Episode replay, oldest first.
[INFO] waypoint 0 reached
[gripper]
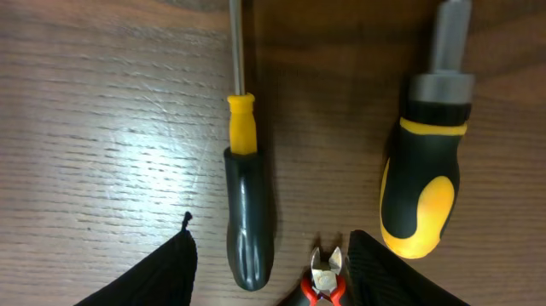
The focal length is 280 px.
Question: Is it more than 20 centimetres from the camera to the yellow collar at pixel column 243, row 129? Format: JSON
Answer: {"value": false}

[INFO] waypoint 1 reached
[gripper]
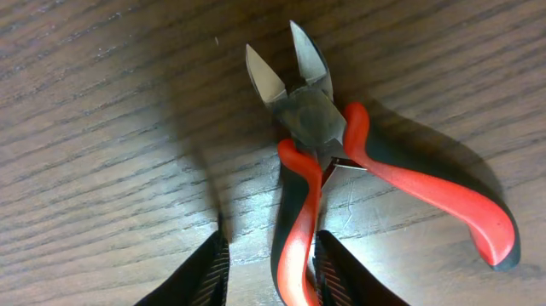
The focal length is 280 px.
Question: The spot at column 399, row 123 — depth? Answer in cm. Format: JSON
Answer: {"value_cm": 7.9}

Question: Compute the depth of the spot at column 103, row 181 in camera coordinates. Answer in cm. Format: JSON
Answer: {"value_cm": 8.9}

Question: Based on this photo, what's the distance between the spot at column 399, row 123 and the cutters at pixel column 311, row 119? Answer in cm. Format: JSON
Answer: {"value_cm": 2.9}

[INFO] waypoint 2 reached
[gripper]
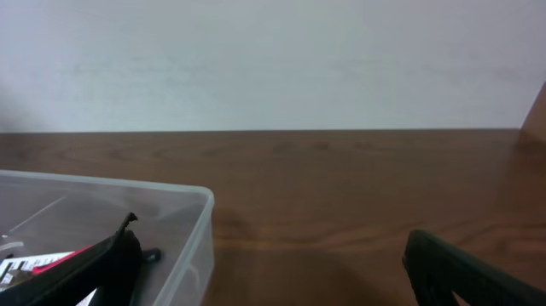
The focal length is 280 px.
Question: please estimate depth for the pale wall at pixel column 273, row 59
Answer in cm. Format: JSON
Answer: {"value_cm": 55.8}

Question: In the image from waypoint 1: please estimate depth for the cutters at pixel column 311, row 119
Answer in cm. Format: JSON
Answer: {"value_cm": 6.8}

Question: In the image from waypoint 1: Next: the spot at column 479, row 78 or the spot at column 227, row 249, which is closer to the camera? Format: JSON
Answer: {"value": "spot at column 479, row 78"}

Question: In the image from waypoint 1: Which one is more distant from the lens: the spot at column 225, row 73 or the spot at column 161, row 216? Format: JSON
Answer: {"value": "spot at column 161, row 216"}

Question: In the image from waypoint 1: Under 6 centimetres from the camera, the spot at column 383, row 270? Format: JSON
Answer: {"value": false}

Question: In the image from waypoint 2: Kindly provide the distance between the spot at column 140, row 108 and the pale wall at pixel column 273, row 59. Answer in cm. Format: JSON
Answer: {"value_cm": 31.3}

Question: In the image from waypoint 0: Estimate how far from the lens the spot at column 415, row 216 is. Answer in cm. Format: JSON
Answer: {"value_cm": 11.6}

